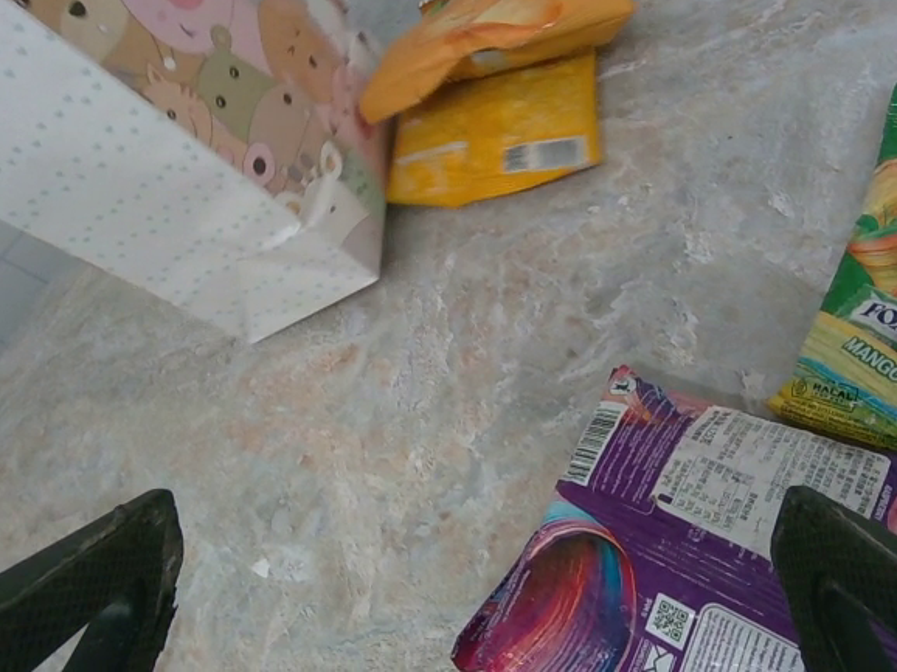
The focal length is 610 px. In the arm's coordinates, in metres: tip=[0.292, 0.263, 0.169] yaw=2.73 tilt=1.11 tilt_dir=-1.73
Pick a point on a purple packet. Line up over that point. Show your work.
Purple packet: pixel (643, 575)
Spot straight below the gripper: (655, 612)
Offset right in the picture ≈ -0.001 m
Offset up in the picture ≈ 0.010 m
Picture right, in the arm's axes = (cos(yaw), sin(yaw)) = (cos(2.73), sin(2.73)) = (-0.916, 0.400)
Picture up, in the arm's axes = (-sin(yaw), cos(yaw)) = (-0.400, -0.916)
Move = offset right · picture right + offset up · picture up = -0.001 · (-0.916, 0.400) + 0.010 · (-0.400, -0.916) = (-0.003, -0.010) m
Goal = tip + move = (0.292, 0.263) + (-0.003, -0.010) = (0.289, 0.253) m
Length of the move = √((-0.003)² + (-0.010)²) = 0.010 m
Lined up to begin with (within 0.02 m)? 0.010 < 0.02, so yes
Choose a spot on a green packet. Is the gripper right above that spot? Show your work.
Green packet: pixel (874, 373)
Spot straight below the gripper: (655, 612)
Offset right in the picture ≈ 0.081 m
Offset up in the picture ≈ 0.067 m
Picture right, in the arm's axes = (cos(yaw), sin(yaw)) = (cos(2.73), sin(2.73)) = (-0.916, 0.400)
Picture up, in the arm's axes = (-sin(yaw), cos(yaw)) = (-0.400, -0.916)
Move = offset right · picture right + offset up · picture up = 0.081 · (-0.916, 0.400) + 0.067 · (-0.400, -0.916) = (-0.101, -0.029) m
Goal = tip + move = (0.292, 0.263) + (-0.101, -0.029) = (0.191, 0.234) m
Length of the move = √((-0.101)² + (-0.029)²) = 0.105 m
Lined up (within 0.02 m)? 0.105 ≥ 0.02, so no
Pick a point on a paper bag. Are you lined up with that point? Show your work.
Paper bag: pixel (165, 83)
Spot straight below the gripper: (655, 612)
Offset right in the picture ≈ -0.139 m
Offset up in the picture ≈ 0.188 m
Picture right, in the arm's axes = (cos(yaw), sin(yaw)) = (cos(2.73), sin(2.73)) = (-0.916, 0.400)
Picture up, in the arm's axes = (-sin(yaw), cos(yaw)) = (-0.400, -0.916)
Move = offset right · picture right + offset up · picture up = -0.139 · (-0.916, 0.400) + 0.188 · (-0.400, -0.916) = (0.052, -0.228) m
Goal = tip + move = (0.292, 0.263) + (0.052, -0.228) = (0.344, 0.035) m
Length of the move = √(0.052² + (-0.228)²) = 0.234 m
Lined up (within 0.02 m)? 0.234 ≥ 0.02, so no
